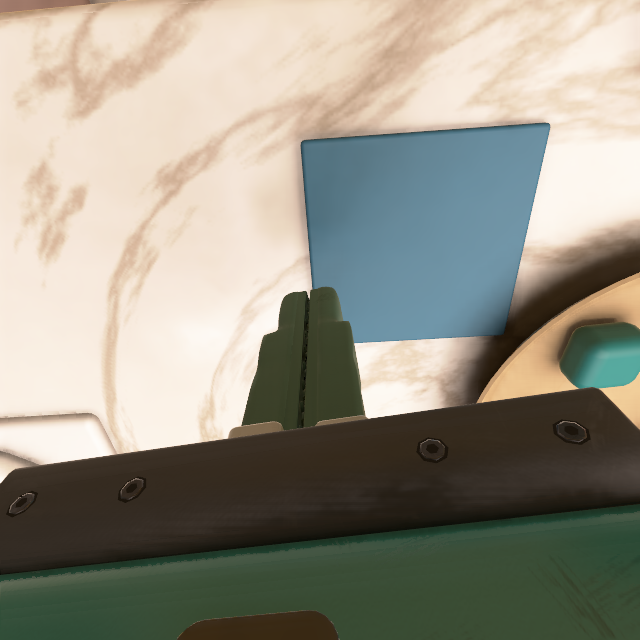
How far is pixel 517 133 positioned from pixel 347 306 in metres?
0.111

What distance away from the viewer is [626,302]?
0.640 feet

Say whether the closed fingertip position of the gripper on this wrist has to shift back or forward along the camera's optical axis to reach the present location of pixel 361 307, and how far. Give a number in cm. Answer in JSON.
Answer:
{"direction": "forward", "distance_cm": 5.1}

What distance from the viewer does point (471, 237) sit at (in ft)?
0.602

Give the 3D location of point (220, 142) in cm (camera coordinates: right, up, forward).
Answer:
(-4.5, 8.0, 16.6)

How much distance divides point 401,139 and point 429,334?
0.106 meters

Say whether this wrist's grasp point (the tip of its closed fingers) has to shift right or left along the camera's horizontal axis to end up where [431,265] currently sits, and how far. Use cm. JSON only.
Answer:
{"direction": "right", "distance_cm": 6.1}

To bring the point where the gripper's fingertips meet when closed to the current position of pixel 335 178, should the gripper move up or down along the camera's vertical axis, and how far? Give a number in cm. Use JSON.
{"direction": "up", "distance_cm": 6.1}

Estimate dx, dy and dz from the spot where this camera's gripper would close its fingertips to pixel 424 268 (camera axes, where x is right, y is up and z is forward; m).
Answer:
(0.058, 0.023, 0.039)

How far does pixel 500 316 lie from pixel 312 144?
137mm

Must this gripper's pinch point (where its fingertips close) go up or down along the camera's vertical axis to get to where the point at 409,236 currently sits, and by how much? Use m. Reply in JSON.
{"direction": "up", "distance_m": 0.038}

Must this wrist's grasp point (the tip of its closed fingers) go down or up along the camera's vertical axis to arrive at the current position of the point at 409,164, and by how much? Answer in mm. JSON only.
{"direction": "up", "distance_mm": 67}

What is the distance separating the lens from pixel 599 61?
0.151 metres

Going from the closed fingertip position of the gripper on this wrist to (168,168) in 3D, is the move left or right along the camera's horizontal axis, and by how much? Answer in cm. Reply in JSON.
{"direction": "left", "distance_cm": 6.8}

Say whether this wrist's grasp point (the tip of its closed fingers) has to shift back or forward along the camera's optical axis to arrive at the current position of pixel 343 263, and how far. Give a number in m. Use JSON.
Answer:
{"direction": "forward", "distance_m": 0.038}

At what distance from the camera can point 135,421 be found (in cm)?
25.3

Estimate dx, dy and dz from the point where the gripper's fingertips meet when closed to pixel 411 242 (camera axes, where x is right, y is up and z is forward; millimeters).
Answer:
(49, 35, 32)

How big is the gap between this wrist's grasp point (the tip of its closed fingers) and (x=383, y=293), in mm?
60

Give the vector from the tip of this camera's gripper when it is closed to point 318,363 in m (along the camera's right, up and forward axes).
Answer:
(0.002, -0.016, -0.050)

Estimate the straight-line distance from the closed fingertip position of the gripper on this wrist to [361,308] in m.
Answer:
0.057
